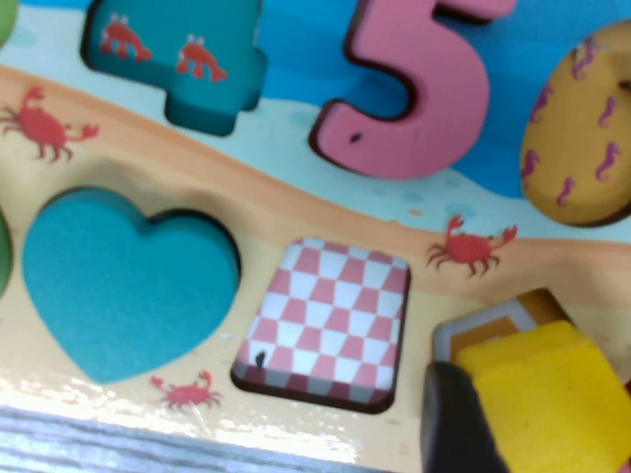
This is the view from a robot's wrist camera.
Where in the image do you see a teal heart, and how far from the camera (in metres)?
(117,282), 0.086 metres

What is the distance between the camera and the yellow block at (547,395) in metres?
0.092

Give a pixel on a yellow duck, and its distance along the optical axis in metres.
no yellow duck visible

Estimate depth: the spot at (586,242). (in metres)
0.098

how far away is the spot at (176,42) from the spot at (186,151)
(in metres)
0.015

